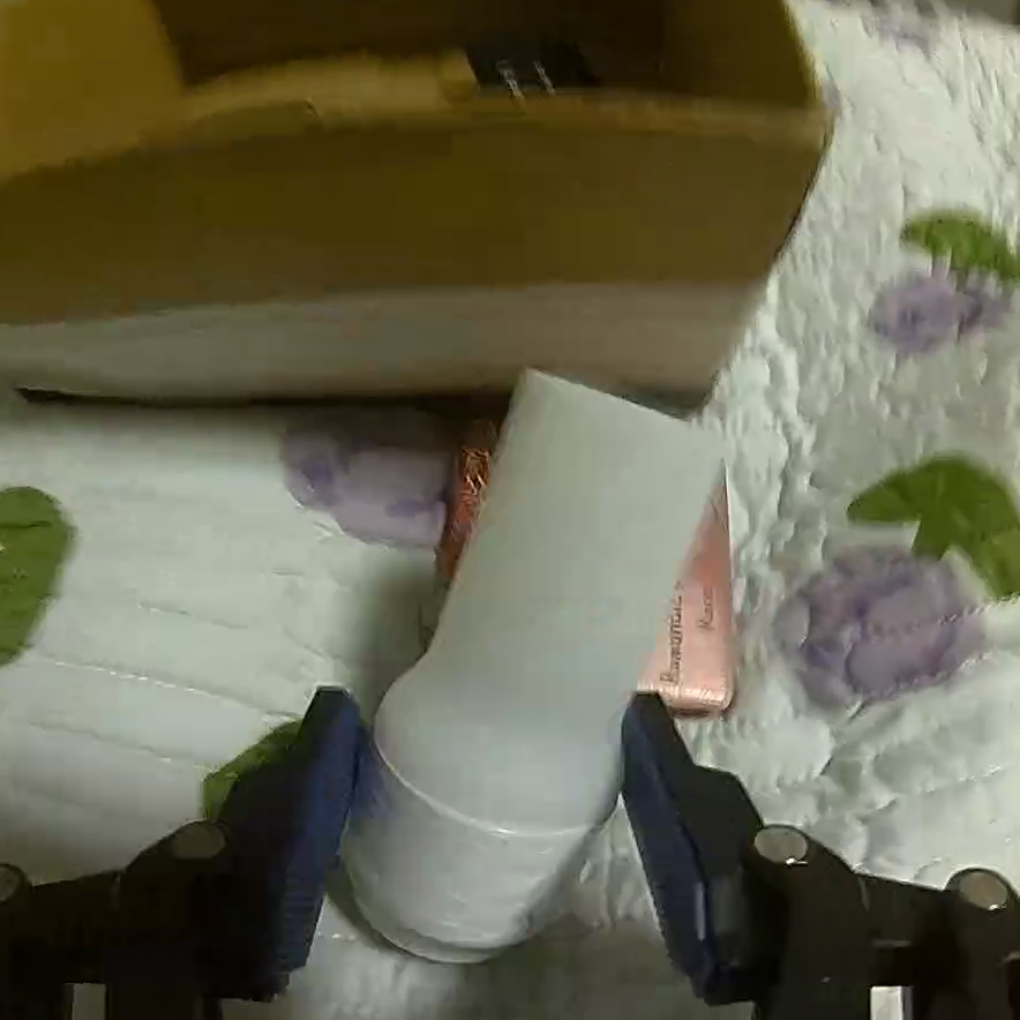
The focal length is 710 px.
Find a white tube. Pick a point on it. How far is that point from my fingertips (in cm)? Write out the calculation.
Where the fingertips would meet: at (495, 718), depth ≈ 12.9 cm
White tube: at (548, 623), depth ≈ 10.2 cm
Forward = object depth − fingertip depth = 10.2 − 12.9 = -2.7 cm
Right of the fingertips ≈ 0.7 cm
Down from the fingertips ≈ -2.2 cm
Straight-line distance = √(forward² + right² + down²) = √((-2.7)² + 0.7² + (-2.2)²) = 3.6 cm
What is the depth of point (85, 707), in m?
0.133
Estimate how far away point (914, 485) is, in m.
0.153
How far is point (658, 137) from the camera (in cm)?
9.8
